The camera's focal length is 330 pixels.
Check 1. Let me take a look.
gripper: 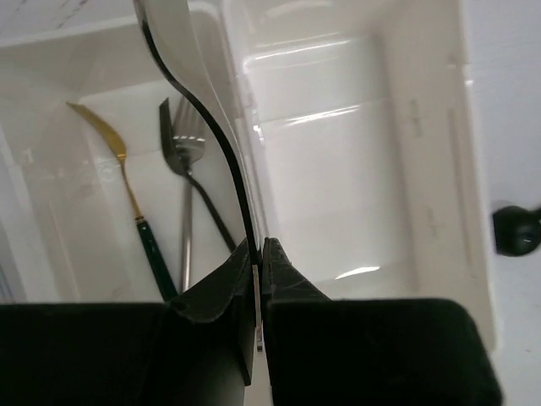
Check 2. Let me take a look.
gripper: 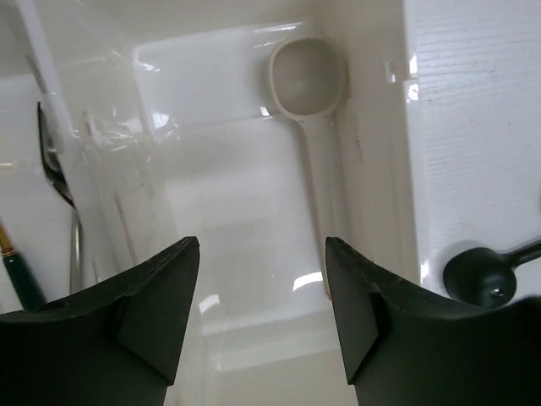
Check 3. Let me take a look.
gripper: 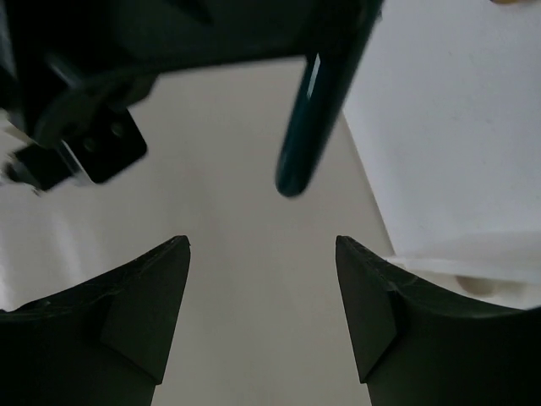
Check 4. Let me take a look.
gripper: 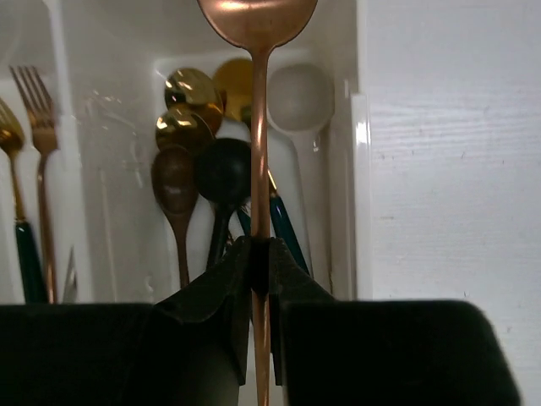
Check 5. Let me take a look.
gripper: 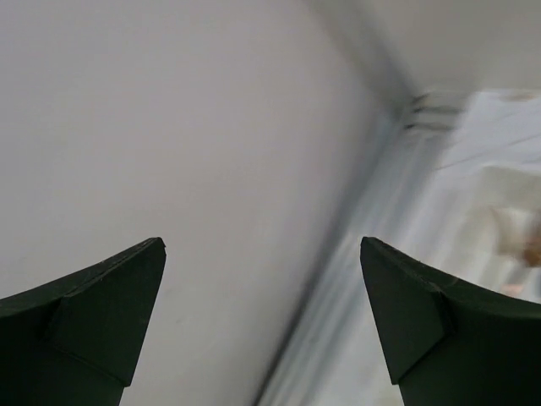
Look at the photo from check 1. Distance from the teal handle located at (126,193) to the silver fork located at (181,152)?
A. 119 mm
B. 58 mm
B
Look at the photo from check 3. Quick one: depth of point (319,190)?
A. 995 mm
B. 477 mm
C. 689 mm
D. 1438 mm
B
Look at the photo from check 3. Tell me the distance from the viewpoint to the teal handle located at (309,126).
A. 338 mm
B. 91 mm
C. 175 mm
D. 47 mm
B
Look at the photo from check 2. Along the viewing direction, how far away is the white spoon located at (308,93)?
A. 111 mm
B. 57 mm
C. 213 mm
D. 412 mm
C
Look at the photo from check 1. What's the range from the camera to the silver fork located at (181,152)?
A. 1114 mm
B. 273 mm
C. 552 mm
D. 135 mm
B
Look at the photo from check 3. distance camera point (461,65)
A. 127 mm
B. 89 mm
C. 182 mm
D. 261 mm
D
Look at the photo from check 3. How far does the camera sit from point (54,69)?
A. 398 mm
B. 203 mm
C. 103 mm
C
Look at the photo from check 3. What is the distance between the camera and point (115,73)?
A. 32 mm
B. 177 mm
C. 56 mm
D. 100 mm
D
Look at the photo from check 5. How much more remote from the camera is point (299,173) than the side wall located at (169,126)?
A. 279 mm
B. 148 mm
B
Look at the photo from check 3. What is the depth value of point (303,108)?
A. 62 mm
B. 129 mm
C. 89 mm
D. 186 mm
C
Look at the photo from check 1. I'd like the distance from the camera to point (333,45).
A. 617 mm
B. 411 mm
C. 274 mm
C
